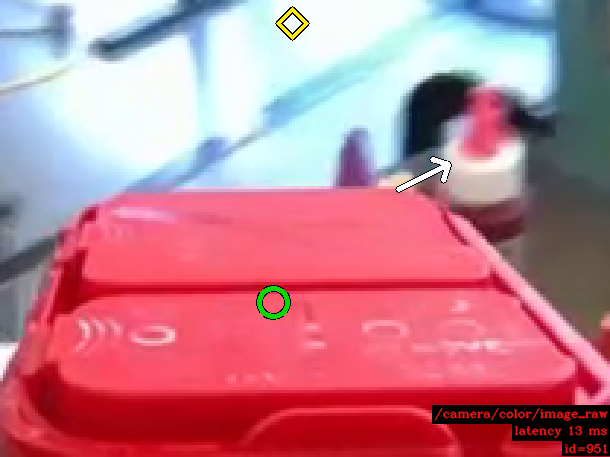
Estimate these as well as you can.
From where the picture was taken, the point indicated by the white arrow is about 0.38 m away.
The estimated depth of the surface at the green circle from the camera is 0.08 m.
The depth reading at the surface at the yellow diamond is 2.96 m.
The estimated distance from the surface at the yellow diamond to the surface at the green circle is 2.93 m.
